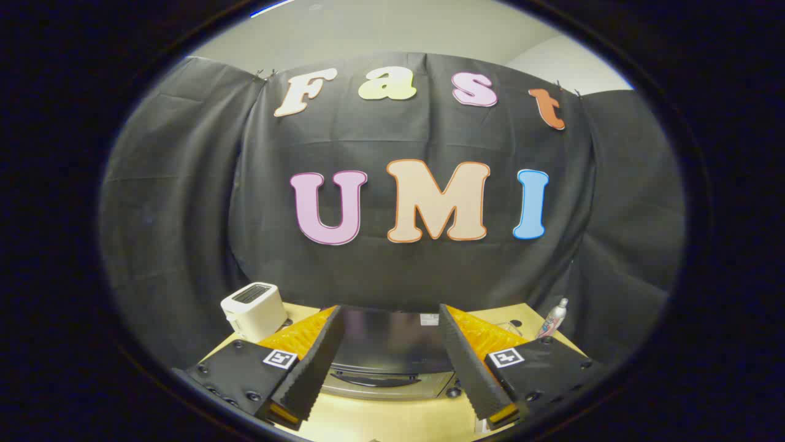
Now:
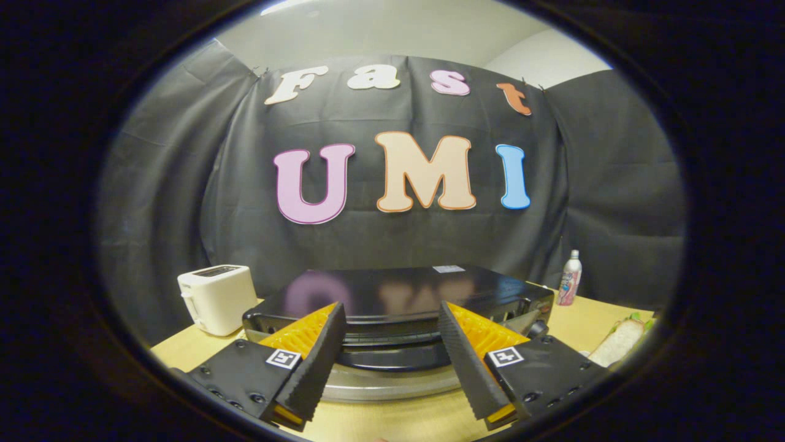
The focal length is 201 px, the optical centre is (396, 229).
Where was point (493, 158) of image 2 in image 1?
[513, 185]
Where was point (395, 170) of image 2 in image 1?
[406, 202]
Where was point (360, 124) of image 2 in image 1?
[373, 145]
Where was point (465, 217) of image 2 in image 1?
[474, 246]
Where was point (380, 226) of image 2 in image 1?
[392, 252]
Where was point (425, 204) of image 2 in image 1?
[434, 235]
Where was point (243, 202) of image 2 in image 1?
[266, 221]
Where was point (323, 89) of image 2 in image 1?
[333, 99]
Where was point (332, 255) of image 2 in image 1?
[347, 273]
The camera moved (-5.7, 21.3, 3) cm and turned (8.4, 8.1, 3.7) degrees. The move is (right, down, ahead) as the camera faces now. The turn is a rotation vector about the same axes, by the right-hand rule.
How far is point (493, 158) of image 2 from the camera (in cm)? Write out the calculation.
In image 1: (513, 185)
Lens distortion: too large to triangulate
Depth ~ 69.6 cm
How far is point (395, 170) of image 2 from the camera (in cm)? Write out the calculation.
In image 1: (406, 202)
Lens distortion: too large to triangulate
Depth ~ 65.1 cm
